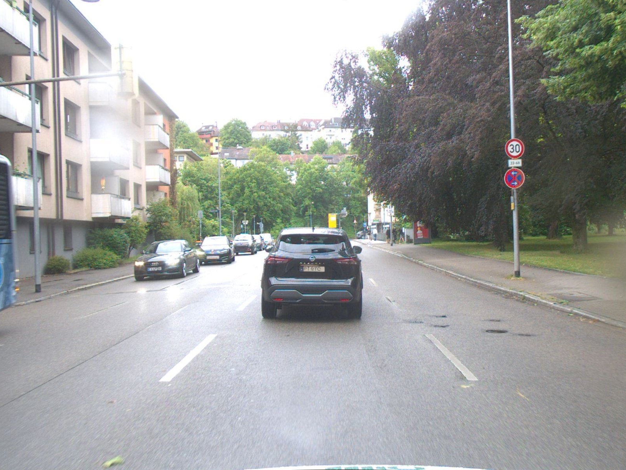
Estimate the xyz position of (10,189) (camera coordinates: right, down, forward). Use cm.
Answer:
(-531, -76, 1136)

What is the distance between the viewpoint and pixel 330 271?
10.5m

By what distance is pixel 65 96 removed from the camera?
29778 millimetres

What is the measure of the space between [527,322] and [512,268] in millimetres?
12667

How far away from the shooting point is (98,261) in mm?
31543

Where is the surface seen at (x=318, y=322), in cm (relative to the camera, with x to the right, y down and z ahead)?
(9, 142, 1083)

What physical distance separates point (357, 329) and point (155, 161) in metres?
40.9

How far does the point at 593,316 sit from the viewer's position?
11.3 metres

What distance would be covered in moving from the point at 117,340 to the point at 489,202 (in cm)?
2821

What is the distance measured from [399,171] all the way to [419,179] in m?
1.61

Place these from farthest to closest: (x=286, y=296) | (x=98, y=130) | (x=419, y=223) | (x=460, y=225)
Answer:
(x=419, y=223)
(x=460, y=225)
(x=98, y=130)
(x=286, y=296)

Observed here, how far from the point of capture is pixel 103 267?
31.8 meters

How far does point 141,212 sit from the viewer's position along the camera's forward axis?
146 feet

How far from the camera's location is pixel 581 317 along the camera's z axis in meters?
11.3

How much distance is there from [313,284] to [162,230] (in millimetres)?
35808

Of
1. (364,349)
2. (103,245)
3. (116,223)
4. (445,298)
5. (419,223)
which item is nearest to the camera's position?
(364,349)

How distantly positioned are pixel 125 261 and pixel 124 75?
22.4m

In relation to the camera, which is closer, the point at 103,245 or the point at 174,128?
the point at 103,245

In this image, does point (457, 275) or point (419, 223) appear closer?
point (457, 275)

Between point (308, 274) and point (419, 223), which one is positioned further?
point (419, 223)

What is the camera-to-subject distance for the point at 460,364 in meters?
7.41

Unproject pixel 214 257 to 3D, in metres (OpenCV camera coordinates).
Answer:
(-5.28, 1.16, 34.39)

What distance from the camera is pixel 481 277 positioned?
66.3 ft
